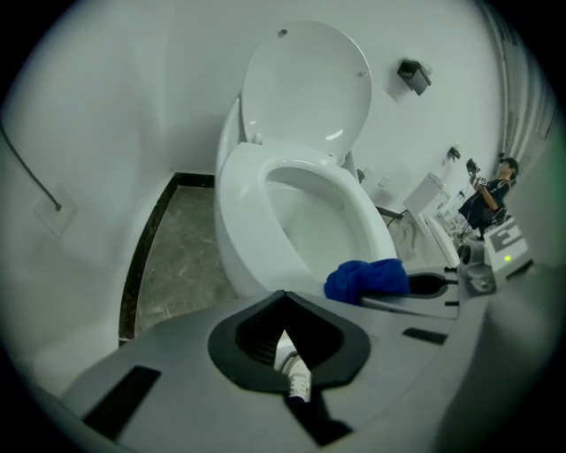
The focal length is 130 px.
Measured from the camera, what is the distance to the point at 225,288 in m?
0.474

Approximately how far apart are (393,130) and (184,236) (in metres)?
1.362

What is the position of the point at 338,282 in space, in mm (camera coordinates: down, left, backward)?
(57, -55, -123)

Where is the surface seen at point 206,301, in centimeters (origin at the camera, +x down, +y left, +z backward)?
(28.5, 28.9, -42.5)

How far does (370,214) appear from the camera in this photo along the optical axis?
0.971 feet

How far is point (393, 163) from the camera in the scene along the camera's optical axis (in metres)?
0.822

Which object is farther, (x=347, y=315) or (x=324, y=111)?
(x=324, y=111)

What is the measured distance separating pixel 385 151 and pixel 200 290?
4.387 feet

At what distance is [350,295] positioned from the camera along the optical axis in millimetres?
115

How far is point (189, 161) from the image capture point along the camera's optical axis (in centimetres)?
59.8

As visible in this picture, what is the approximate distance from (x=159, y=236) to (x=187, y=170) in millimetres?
396

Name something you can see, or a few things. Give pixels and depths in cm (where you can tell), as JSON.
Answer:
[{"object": "seat", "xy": [239, 203], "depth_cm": 18.1}, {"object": "person", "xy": [493, 184]}, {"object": "blue cloth", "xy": [368, 279], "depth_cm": 11.0}]

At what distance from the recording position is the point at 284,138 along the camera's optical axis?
0.337 metres

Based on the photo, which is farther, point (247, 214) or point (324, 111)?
point (324, 111)

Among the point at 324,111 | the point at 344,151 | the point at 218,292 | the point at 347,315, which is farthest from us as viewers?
the point at 218,292

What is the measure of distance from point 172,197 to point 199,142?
0.336m

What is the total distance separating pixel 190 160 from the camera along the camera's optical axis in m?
0.597

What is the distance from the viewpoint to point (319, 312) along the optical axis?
7.0cm
